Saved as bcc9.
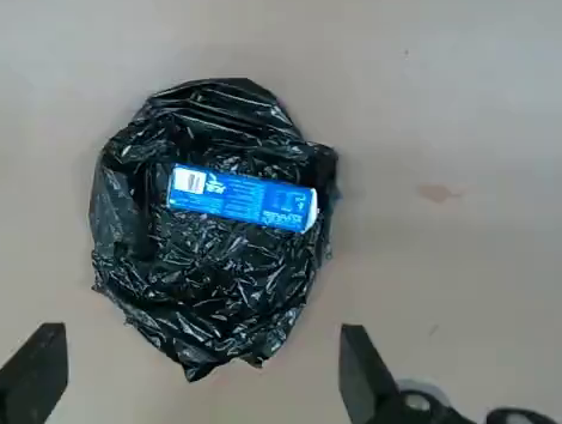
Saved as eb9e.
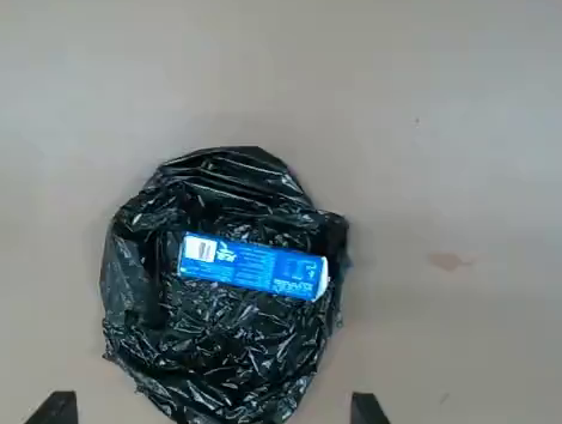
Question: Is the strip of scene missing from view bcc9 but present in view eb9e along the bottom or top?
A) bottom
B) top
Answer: B)

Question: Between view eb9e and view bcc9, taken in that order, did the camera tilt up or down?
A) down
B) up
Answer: A)

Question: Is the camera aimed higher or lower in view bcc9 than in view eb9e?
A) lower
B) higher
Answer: A)

